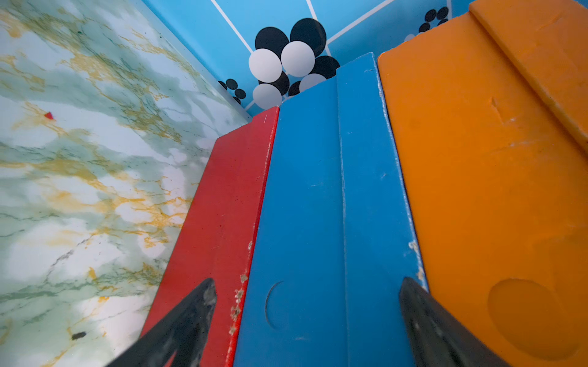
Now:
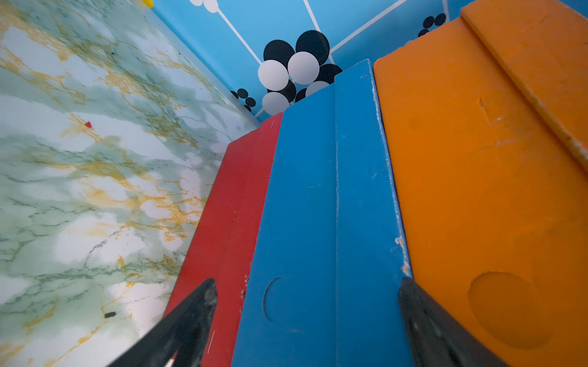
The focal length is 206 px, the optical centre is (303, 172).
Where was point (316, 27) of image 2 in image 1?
[313, 15]
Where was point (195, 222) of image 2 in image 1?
[179, 225]
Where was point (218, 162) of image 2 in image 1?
[204, 159]
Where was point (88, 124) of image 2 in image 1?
[49, 115]
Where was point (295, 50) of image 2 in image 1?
[289, 39]
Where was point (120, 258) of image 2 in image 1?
[91, 269]
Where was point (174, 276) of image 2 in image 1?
[155, 286]
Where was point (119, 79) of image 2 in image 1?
[88, 64]
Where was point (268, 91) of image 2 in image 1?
[260, 82]
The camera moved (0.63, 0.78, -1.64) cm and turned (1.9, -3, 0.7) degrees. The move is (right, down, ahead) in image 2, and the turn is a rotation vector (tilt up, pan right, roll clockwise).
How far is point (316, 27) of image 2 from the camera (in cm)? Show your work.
Match in image 1: (313, 15)
Lens distortion: small, but non-square pixels can throw off triangulation
Estimated depth: about 31.0 cm
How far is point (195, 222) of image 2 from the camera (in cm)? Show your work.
Match in image 1: (179, 225)
Lens distortion: small
Without the rotation = (179, 225) rotated by (-1.9, 3, -0.7) degrees = (193, 232)
Disparity in y = 232 - 222 = 10 px
Pixels from centre = 232 - 172 = 60 px
Depth = (focal length * move down - pixels from centre * move ahead) / disparity = (206 * 0.78 - 60 * (-1.64)) / 10 = (160.68 - (-98.4)) / 10 = 259.08 / 10 = 25.9 cm
